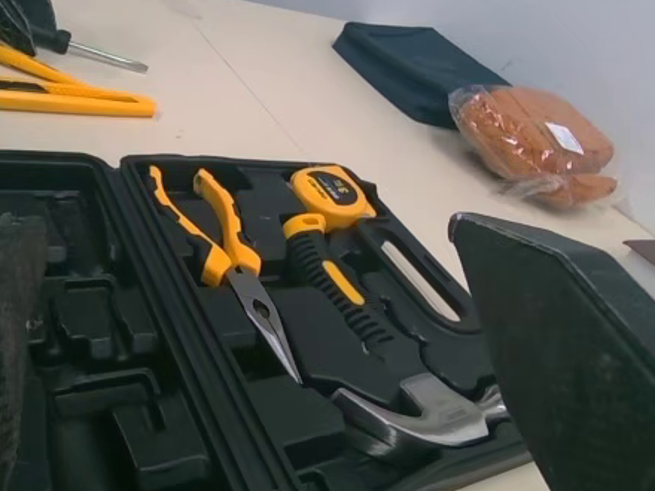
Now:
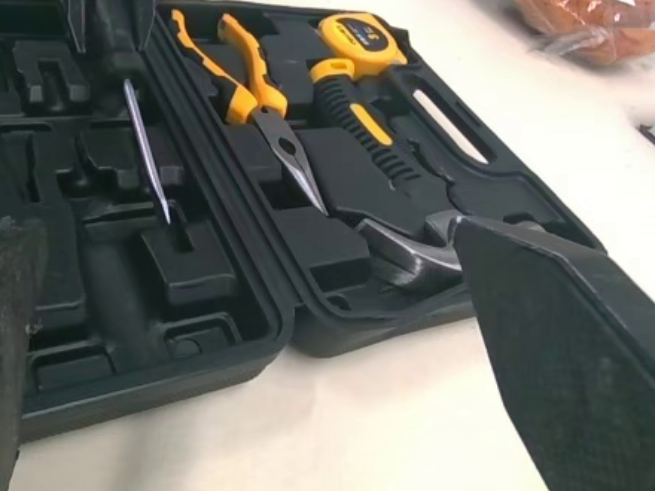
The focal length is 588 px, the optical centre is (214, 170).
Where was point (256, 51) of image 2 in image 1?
[231, 207]
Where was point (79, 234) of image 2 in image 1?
[49, 410]
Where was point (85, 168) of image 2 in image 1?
[58, 336]
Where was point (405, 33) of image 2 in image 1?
[373, 186]
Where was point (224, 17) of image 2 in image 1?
[199, 171]
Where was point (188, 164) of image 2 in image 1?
[161, 330]
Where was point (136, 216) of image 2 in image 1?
[107, 386]
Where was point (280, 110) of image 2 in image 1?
[254, 270]
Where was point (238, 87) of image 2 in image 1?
[213, 246]
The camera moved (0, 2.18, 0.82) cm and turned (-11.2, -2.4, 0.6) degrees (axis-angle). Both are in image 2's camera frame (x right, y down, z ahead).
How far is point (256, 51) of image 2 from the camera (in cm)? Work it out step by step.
Match in image 1: (231, 207)
Lens distortion: small
Corrected for the turn = (231, 207) rotated by (11.2, 2.4, -0.6) degrees = (256, 91)
Parallax in y = 91 − 51 = 40 px
Pixels from centre = 91 − 170 = -79 px
Depth = (focal length × move down − pixels from centre × move ahead) ÷ parallax = (588 × 2.18 − (-79) × 0.82) ÷ 40 = (1281.84 − (-64.78)) ÷ 40 = 1346.62 ÷ 40 = 33.7 cm
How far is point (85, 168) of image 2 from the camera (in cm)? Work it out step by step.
Match in image 1: (58, 336)
Lens distortion: small
Corrected for the turn = (58, 336) rotated by (11.2, 2.4, -0.6) degrees = (90, 217)
Parallax in y = 217 − 168 = 49 px
Pixels from centre = 217 − 170 = 47 px
Depth = (focal length × move down − pixels from centre × move ahead) ÷ parallax = (588 × 2.18 − 47 × 0.82) ÷ 49 = (1281.84 − 38.54) ÷ 49 = 1243.3 ÷ 49 = 25.4 cm
